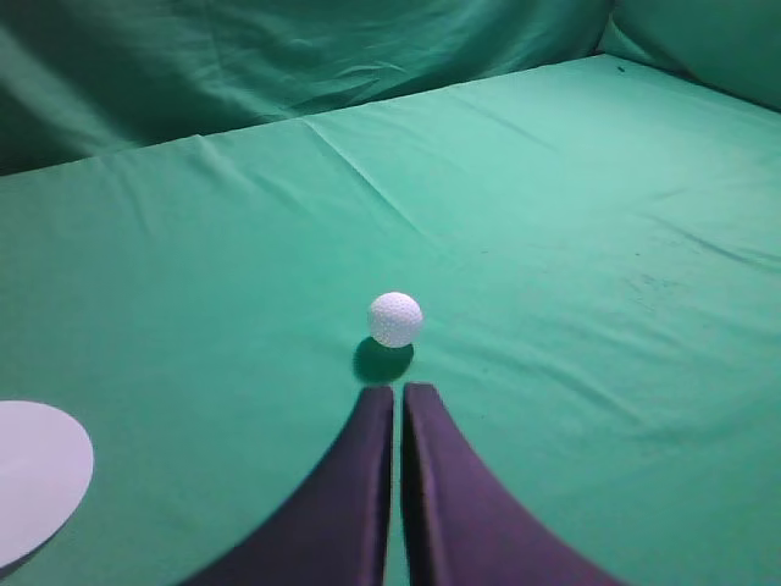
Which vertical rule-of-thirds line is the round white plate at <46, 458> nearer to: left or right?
left

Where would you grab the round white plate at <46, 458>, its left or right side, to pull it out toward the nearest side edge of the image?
left

